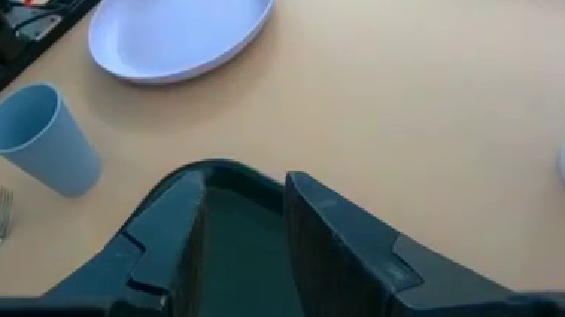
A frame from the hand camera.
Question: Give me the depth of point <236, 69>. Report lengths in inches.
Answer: approx. 21.9 in

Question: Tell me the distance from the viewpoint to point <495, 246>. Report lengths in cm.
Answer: approx. 39.6 cm

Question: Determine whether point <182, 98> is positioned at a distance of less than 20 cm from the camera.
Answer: no

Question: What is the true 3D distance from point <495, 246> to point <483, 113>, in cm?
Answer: approx. 12.4 cm

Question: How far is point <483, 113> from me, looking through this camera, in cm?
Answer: approx. 45.9 cm

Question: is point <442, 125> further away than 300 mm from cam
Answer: yes

